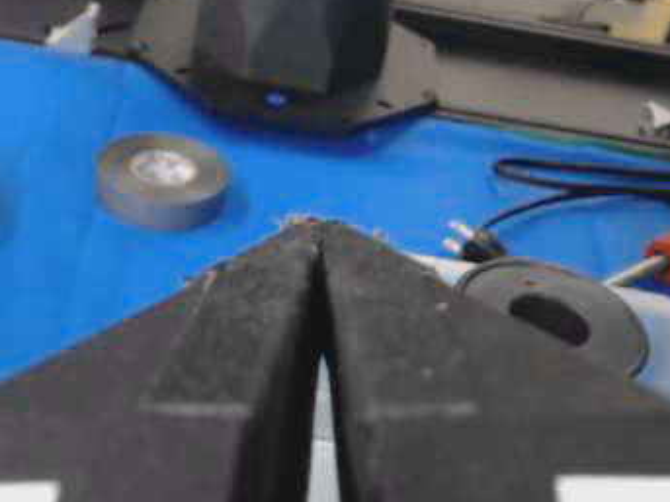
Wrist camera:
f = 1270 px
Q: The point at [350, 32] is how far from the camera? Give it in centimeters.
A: The camera is 73.7 centimeters from the point at [350, 32].
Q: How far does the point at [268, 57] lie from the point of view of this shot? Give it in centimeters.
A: The depth is 74.0 centimeters.
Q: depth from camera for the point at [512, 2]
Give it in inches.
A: Depth: 41.0 inches.
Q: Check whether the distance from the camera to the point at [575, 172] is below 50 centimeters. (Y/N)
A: N
